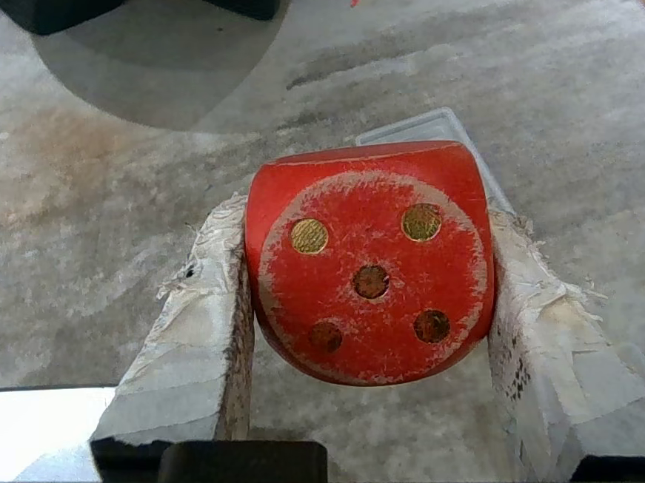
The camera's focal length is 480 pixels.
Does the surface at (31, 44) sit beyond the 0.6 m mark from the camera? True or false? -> True.
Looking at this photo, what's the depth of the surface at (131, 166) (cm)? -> It's roughly 86.7 cm from the lens.
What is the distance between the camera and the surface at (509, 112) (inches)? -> About 32.9 in.
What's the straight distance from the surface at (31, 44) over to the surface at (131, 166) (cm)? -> I get 44.6 cm.
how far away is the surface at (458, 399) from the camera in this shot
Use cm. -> Maybe 64.6 cm.
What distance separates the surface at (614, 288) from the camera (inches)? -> The camera is 27.0 in from the surface at (614, 288).
